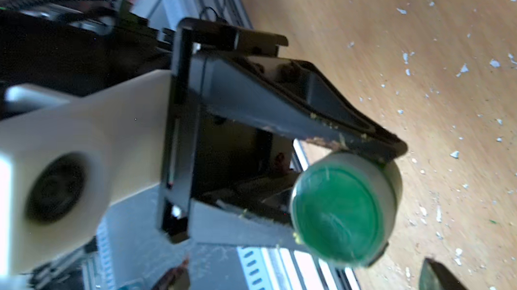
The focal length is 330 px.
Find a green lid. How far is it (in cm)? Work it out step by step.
Location: (344, 202)
Opposite edges: (321, 257), (364, 159)
Size in the image = √((364 - 321)² + (257 - 159)²) = 107 px
Actual size ≈ 3.3 cm
Depth = focal length × actual size / size in the image = 330 × 3.3 / 107 = 10.2 cm
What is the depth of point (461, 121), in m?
0.309
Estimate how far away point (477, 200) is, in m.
0.294
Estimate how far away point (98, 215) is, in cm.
10.2
